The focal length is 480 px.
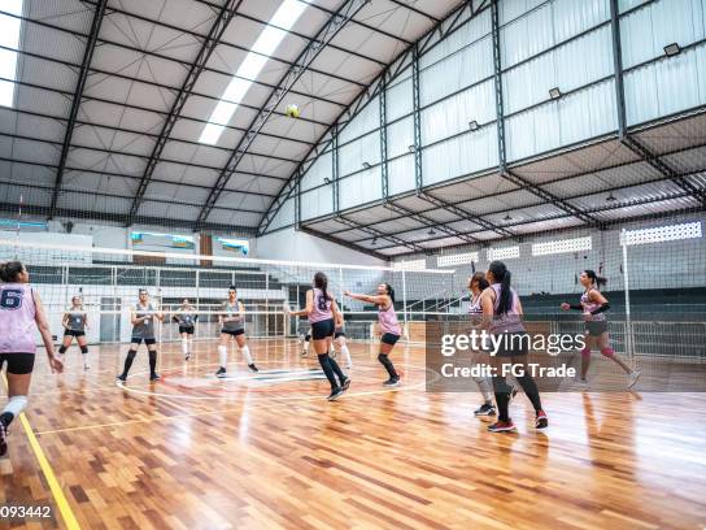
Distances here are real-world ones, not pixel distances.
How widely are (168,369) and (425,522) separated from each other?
9.93m

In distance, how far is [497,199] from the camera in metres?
23.4

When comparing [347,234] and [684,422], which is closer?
[684,422]

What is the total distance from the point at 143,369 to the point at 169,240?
19.3 meters

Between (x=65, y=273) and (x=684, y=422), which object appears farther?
(x=65, y=273)

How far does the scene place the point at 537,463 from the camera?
3855 millimetres

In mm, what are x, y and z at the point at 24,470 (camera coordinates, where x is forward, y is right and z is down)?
(3833, -2608, 1631)

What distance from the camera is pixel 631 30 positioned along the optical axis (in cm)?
1630

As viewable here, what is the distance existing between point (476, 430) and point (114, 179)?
26.3 m

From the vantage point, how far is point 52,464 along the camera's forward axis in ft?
13.2

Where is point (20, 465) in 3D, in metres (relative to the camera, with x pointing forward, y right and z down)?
(3.97, -2.73, 1.65)

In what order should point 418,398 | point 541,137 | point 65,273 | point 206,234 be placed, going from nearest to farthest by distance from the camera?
point 418,398, point 541,137, point 65,273, point 206,234

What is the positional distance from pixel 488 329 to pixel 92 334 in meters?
23.4

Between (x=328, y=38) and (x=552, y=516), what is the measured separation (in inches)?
846

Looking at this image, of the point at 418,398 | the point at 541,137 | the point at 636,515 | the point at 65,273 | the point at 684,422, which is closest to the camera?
the point at 636,515

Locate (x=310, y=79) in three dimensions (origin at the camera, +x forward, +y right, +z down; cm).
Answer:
(2340, -204, -896)

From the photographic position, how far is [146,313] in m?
9.10

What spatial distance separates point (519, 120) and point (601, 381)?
44.9ft

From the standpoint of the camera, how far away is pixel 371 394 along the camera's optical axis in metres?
7.48

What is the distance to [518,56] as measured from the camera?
19.3 metres

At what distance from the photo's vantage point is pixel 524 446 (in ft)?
14.4

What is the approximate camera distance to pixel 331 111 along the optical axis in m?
26.5

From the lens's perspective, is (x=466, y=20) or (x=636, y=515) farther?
(x=466, y=20)
